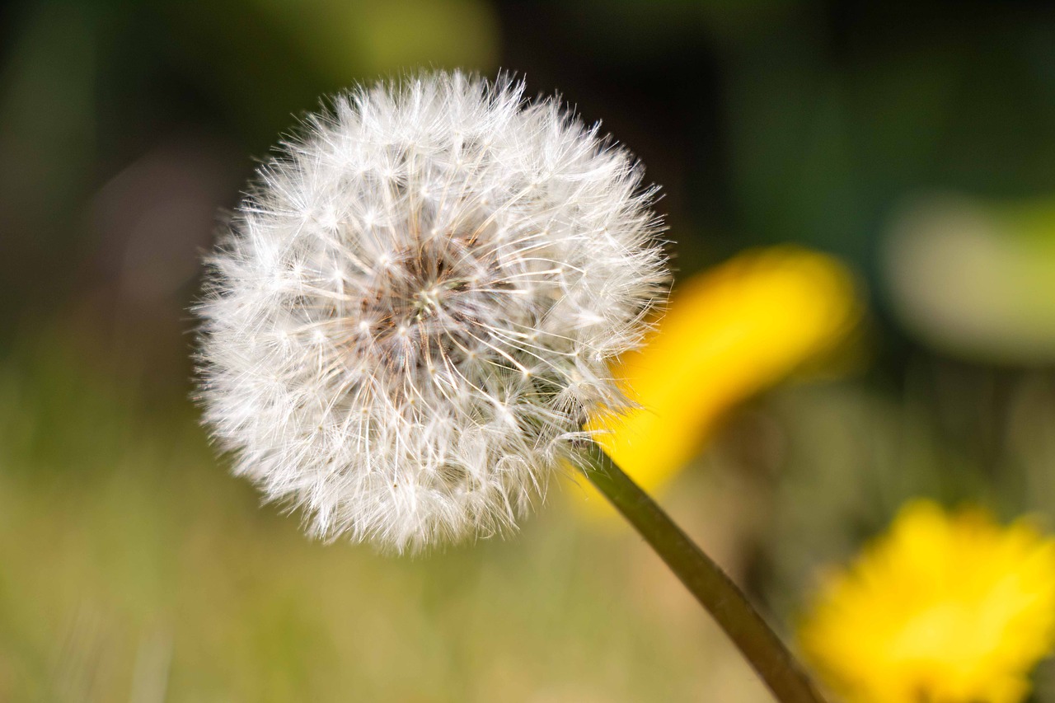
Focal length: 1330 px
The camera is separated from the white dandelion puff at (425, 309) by 12.0 centimetres.
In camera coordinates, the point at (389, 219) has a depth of 12.3 centimetres.
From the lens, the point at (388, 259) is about 12.2 centimetres away.
